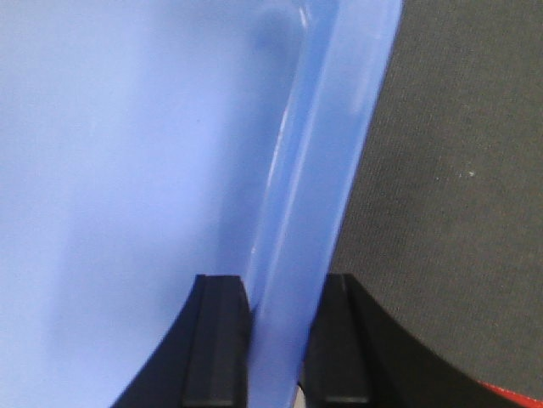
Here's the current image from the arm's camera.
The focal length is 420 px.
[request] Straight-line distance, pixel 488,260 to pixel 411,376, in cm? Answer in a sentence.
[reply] The 3D distance between pixel 488,260 and pixel 411,376 comes to 22 cm.
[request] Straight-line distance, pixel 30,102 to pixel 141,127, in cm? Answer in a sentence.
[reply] The 3D distance between pixel 30,102 and pixel 141,127 comes to 4 cm.
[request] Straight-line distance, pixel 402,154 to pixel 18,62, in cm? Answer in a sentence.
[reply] The 3D distance between pixel 402,154 and pixel 18,62 comes to 20 cm.
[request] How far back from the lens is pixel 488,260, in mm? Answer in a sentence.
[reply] The z-distance from the camera to pixel 488,260 is 264 mm.
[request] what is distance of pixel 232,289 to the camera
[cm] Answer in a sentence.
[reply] Along the camera's viewing axis, pixel 232,289 is 10 cm out.
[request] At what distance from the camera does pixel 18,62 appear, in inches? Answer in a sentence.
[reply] Pixel 18,62 appears at a camera distance of 6 in.
